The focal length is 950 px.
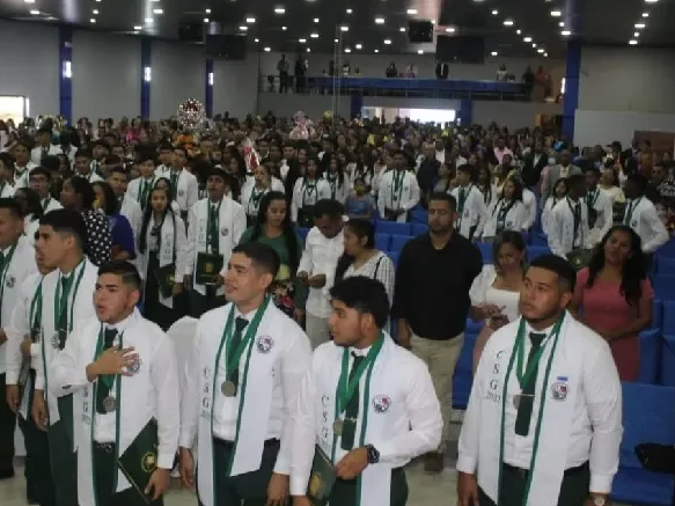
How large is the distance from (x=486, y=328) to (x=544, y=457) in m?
2.10

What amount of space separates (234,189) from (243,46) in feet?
49.2

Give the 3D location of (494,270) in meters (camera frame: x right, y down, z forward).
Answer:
(0.99, 0.11, 5.98)

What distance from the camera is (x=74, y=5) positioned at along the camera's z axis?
22654 mm

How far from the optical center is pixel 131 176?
485 inches

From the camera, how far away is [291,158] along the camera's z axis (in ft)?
44.5

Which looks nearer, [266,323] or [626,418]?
[266,323]

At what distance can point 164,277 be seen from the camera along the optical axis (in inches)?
336

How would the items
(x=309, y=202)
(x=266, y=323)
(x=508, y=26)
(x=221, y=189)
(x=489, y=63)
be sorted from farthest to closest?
(x=489, y=63)
(x=508, y=26)
(x=309, y=202)
(x=221, y=189)
(x=266, y=323)

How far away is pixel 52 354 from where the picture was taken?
15.3ft

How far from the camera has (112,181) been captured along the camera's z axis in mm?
9606

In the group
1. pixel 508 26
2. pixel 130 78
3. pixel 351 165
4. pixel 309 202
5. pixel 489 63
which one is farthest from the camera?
pixel 489 63

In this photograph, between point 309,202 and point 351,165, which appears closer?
point 309,202

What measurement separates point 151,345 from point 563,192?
7500 millimetres

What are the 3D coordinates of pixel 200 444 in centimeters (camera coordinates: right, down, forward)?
(-59, 82, 408)

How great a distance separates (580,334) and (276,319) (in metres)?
1.24

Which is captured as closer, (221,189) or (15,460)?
(15,460)

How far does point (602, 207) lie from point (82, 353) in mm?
7822

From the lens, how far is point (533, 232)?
12795mm

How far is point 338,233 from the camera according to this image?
6843 mm

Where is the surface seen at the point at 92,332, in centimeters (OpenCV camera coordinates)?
(-107, 35, 412)

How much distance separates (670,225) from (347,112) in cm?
2913

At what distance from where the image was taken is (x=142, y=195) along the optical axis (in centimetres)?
1061
